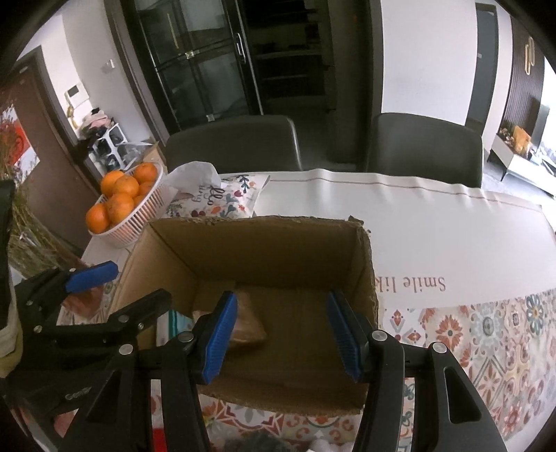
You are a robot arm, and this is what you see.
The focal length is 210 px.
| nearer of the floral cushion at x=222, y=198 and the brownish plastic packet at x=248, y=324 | brownish plastic packet |
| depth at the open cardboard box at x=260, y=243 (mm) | 211 |
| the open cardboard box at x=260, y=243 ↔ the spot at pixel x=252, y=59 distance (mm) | 1270 |
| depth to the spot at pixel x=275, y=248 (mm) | 215 |
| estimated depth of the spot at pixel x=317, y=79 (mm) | 1192 |
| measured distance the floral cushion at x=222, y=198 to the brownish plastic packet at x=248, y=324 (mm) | 217 |
